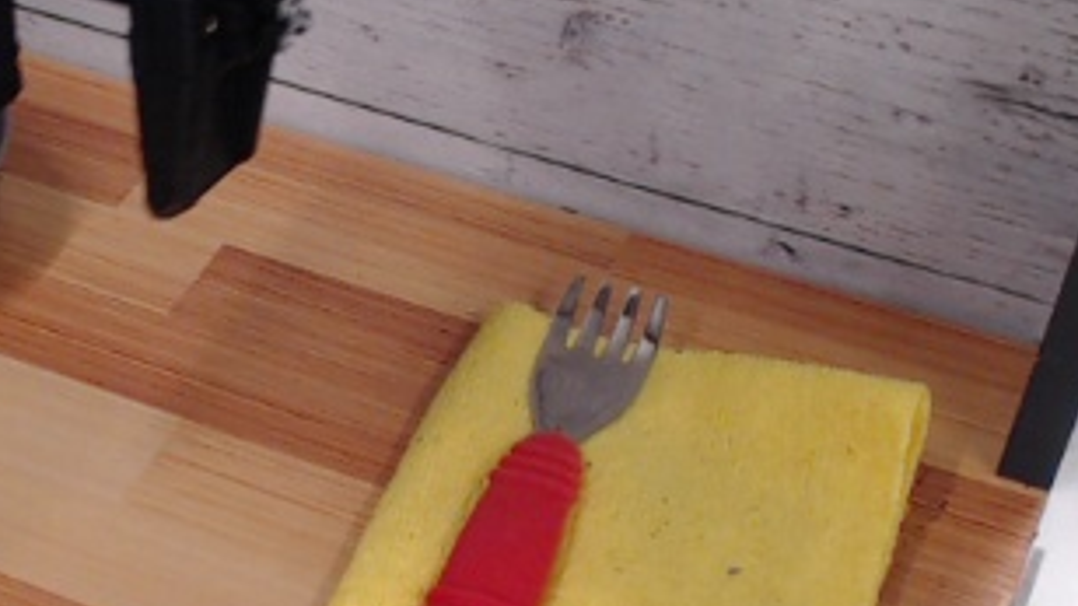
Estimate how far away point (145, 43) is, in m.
0.373
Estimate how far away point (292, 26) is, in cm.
37.2
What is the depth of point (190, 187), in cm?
39.3
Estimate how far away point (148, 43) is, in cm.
37.2
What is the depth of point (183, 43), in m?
0.368
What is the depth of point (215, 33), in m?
0.370
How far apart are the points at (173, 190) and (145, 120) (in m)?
0.015
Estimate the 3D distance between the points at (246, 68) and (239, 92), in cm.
0.6
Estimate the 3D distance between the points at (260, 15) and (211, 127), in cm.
3.7
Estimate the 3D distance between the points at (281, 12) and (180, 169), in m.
0.038
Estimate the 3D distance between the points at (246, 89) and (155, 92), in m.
0.026
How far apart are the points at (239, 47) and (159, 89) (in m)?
0.016
